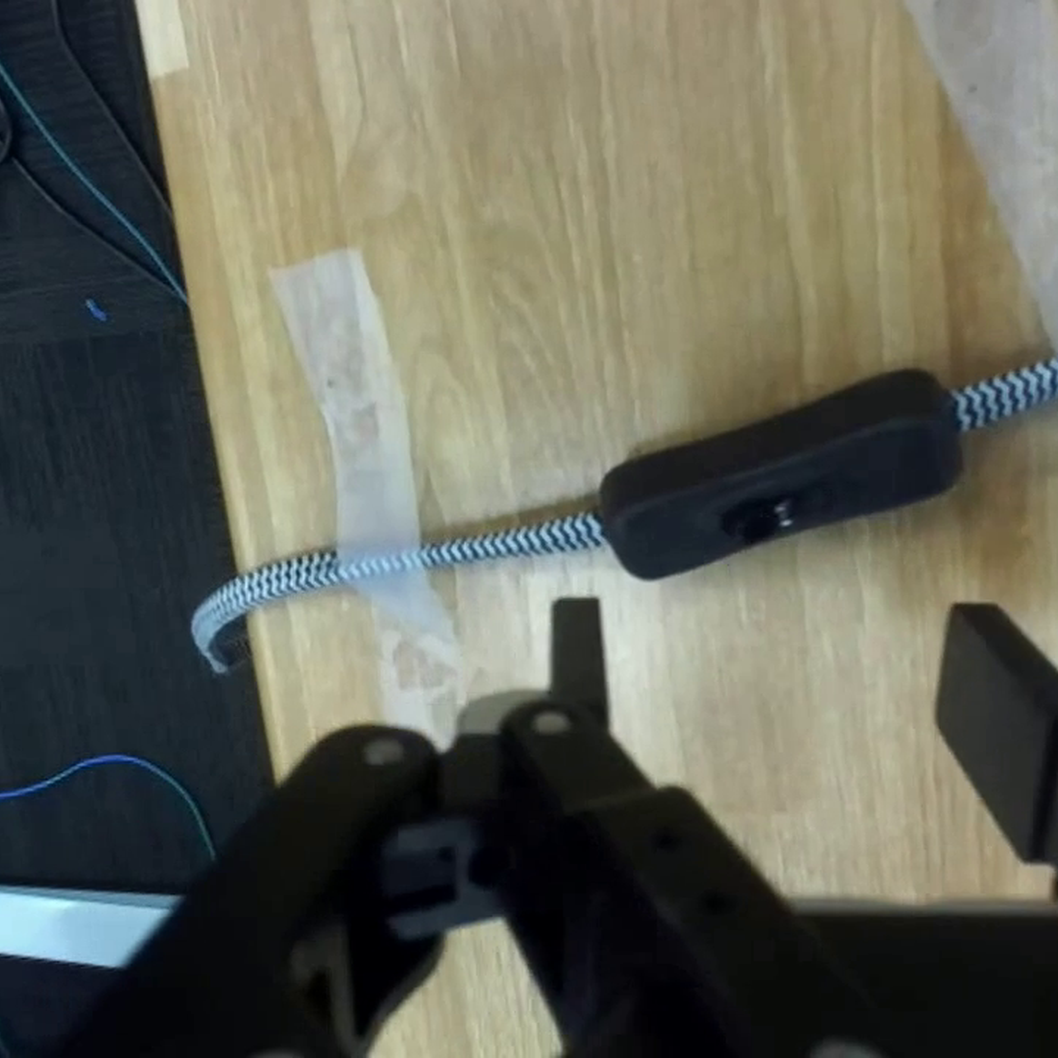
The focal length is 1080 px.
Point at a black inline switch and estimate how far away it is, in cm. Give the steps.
Position in the image: (851, 457)
Edges: (605, 528), (956, 420)
Size in the image = √((956 - 605)² + (528 - 420)²) = 367 px
Real size ≈ 5.6 cm
Distance from the camera = focal length · real size / size in the image = 1080 · 5.6 / 367 = 16.5 cm
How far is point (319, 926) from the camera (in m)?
0.09
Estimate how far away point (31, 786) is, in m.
1.21
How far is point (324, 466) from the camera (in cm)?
20.8
